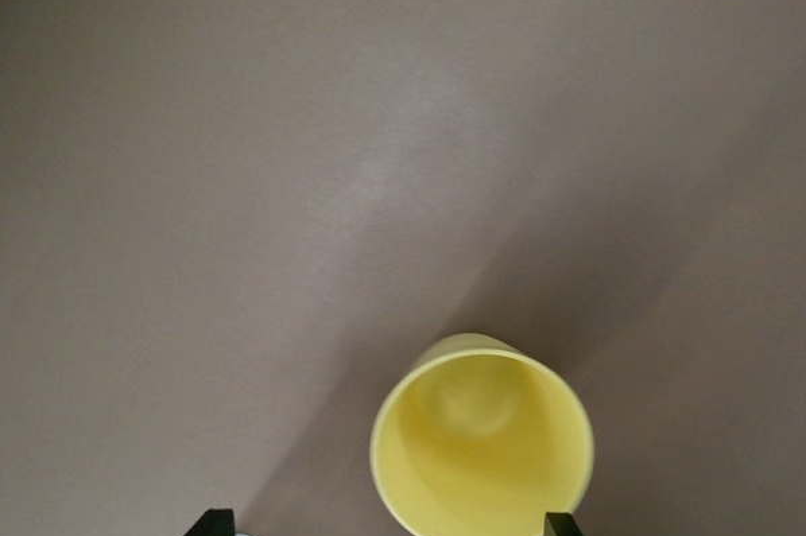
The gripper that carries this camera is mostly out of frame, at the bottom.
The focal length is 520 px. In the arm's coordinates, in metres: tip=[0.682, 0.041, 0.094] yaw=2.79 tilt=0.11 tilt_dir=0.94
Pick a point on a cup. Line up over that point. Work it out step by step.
Cup: at (483, 447)
Going straight down, the gripper lands at: (402, 454)
Error right in the image ≈ 0.035 m
Error up in the image ≈ -0.018 m
Image right, in the arm's axes = (cos(yaw), sin(yaw)) = (cos(2.79), sin(2.79)) = (-0.939, 0.344)
Image up, in the arm's axes = (-sin(yaw), cos(yaw)) = (-0.344, -0.939)
Move = error right × image right + error up × image up = 0.035 × (-0.939, 0.344) + (-0.018) × (-0.344, -0.939) = (-0.027, 0.029) m
Goal = tip + move = (0.682, 0.041) + (-0.027, 0.029) = (0.655, 0.070) m
Length of the move = √((-0.027)² + 0.029²) = 0.040 m
Lined up to begin with (within 0.02 m)? 0.040 ≥ 0.02, so no
